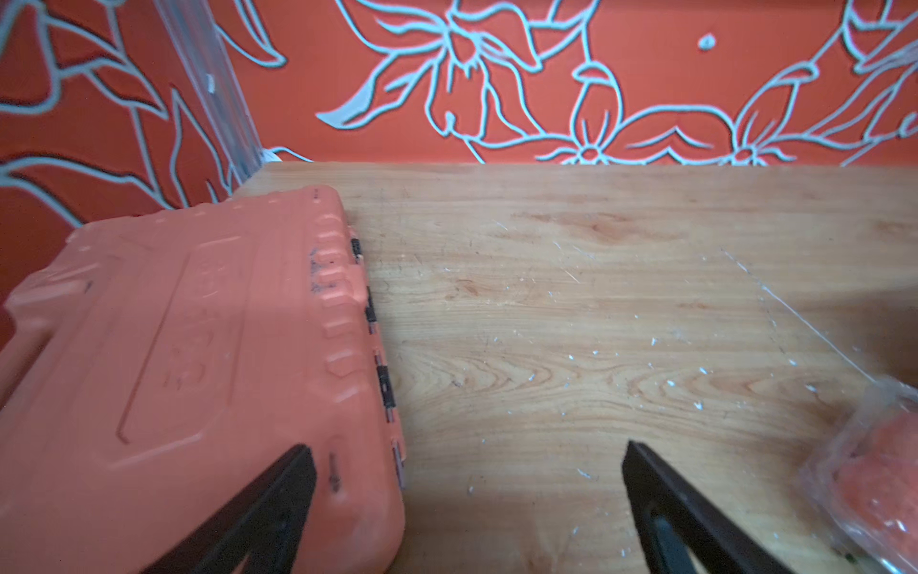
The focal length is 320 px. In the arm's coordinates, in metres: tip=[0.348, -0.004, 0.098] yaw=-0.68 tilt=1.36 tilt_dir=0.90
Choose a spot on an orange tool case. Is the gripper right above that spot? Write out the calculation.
Orange tool case: pixel (192, 353)
Spot straight below the gripper: (465, 547)
Gap right in the image ≈ -0.133 m
Gap up in the image ≈ 0.058 m
Image right, in the arm's axes = (cos(yaw), sin(yaw)) = (cos(-0.68), sin(-0.68)) = (0.778, -0.629)
Image up, in the arm's axes = (-sin(yaw), cos(yaw)) = (0.629, 0.778)
Move = gap right · image right + gap up · image up = -0.133 · (0.778, -0.629) + 0.058 · (0.629, 0.778) = (-0.067, 0.129) m
Goal = tip + move = (0.348, -0.004) + (-0.067, 0.129) = (0.281, 0.125) m
Length of the move = √((-0.067)² + 0.129²) = 0.145 m
Lined up (within 0.02 m)? 0.145 ≥ 0.02, so no
